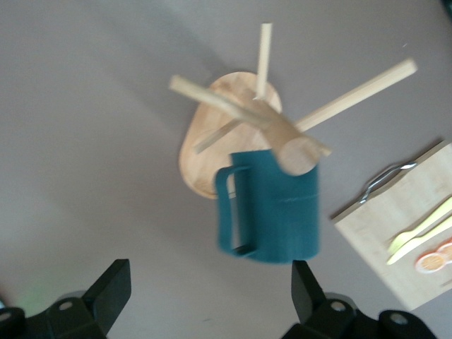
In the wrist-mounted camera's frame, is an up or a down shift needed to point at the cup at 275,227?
Up
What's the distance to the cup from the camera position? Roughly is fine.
9 inches
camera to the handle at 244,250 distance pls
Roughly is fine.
9 inches
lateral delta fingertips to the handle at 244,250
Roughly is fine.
1 inch to the right
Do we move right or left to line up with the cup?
Right
